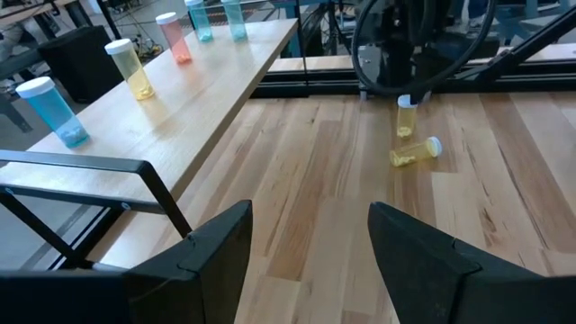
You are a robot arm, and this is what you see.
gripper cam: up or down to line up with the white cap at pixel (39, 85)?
up
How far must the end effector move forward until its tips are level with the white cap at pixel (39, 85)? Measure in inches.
6
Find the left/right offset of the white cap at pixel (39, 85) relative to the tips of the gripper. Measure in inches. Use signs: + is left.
9
